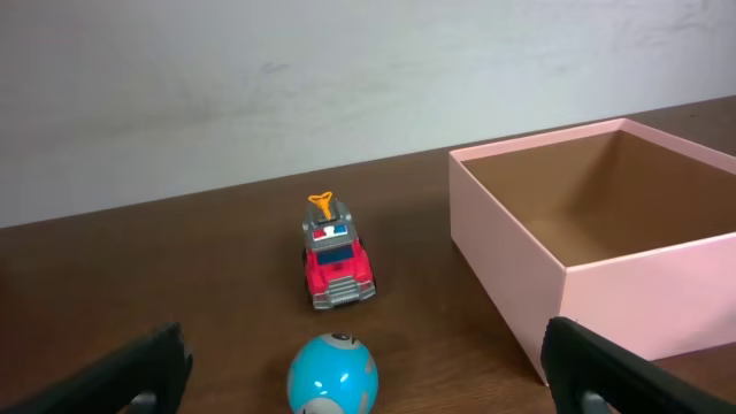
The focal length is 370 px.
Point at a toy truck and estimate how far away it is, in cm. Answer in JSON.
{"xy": [335, 263], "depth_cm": 33.6}
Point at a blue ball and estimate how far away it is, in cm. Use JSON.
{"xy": [331, 374], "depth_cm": 22.6}
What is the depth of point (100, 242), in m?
0.522
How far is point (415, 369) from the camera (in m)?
0.283
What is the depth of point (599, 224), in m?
0.398
